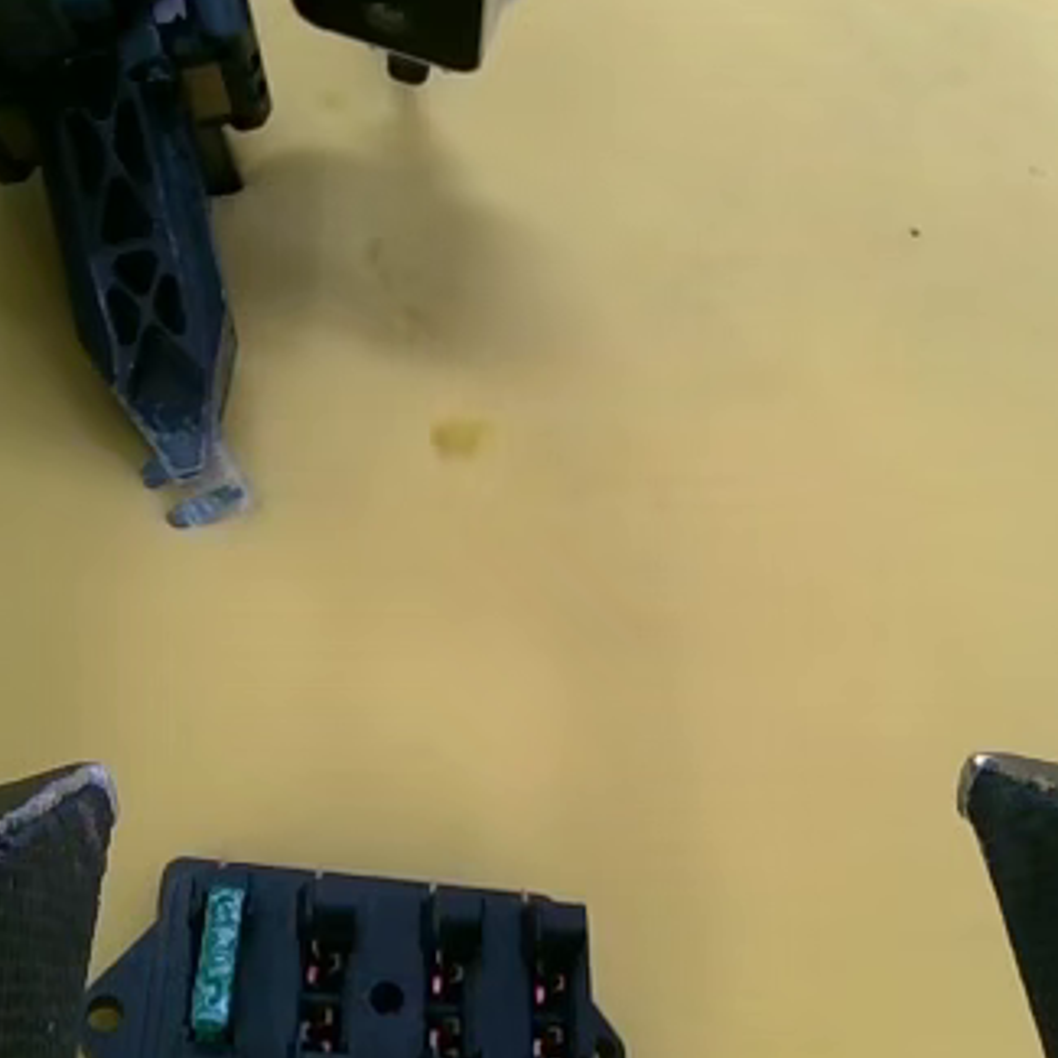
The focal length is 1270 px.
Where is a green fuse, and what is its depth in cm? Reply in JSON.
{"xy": [226, 968], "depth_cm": 16.3}
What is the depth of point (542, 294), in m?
0.280
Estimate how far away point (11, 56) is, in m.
0.227
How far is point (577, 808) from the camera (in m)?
0.220
